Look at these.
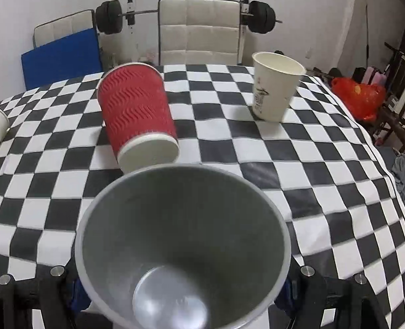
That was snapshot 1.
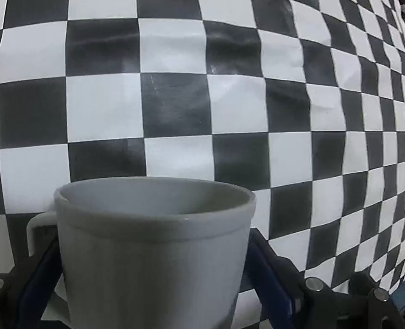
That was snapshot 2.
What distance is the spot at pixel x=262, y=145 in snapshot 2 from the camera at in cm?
The spot at pixel x=262, y=145 in snapshot 2 sits about 17.4 cm away.
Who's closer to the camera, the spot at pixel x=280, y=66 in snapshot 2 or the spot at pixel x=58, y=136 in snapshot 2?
Looks like the spot at pixel x=58, y=136 in snapshot 2.
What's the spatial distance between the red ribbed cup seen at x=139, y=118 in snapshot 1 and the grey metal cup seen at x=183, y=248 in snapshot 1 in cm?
Looks like 11.5 cm.
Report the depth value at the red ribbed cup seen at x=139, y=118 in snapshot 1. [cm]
It's roughly 17.2 cm from the lens.
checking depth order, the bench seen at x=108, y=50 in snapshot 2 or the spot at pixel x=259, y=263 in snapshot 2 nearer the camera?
The spot at pixel x=259, y=263 in snapshot 2 is nearer.
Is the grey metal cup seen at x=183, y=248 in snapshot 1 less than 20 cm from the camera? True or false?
true
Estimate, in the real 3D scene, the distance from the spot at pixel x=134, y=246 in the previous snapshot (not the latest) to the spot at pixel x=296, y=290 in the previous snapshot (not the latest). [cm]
Best guess: 9.0 cm.
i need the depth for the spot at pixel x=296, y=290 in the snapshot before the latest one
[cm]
It's 6.7 cm away.
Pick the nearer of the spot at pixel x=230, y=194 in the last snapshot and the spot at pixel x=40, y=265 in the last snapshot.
Looks like the spot at pixel x=40, y=265 in the last snapshot.
